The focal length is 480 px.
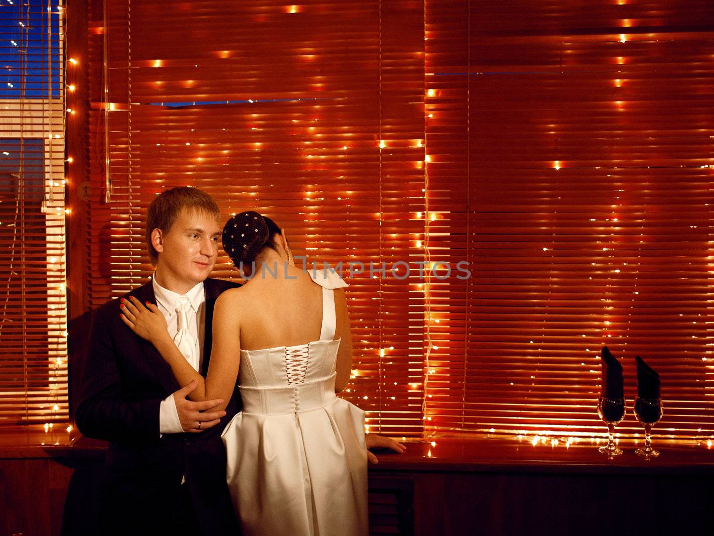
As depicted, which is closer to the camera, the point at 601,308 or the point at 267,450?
the point at 267,450

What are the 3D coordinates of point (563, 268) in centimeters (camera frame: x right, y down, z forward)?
(100, 0, 233)

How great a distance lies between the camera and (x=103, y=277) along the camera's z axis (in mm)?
2398

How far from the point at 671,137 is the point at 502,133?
0.80m

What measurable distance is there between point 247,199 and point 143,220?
1.73 ft

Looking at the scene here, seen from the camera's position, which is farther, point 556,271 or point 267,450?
point 556,271

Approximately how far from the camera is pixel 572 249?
2.33 metres

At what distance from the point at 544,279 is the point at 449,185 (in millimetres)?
649

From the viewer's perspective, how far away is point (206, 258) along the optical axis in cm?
187

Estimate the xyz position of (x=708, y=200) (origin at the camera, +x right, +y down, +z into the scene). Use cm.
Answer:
(167, -32, 228)

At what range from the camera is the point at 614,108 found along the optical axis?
232 cm

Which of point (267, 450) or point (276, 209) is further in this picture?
point (276, 209)

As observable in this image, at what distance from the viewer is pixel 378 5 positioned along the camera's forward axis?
2.33 m

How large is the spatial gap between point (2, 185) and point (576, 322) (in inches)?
115

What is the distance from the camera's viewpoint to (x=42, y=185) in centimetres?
240

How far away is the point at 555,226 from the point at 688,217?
0.62 meters

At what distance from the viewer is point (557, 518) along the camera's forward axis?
82.3 inches

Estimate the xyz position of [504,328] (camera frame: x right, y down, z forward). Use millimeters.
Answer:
(718, 297, 2342)

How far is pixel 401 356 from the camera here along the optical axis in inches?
92.9

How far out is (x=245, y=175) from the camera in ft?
7.72

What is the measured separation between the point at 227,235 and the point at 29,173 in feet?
4.52
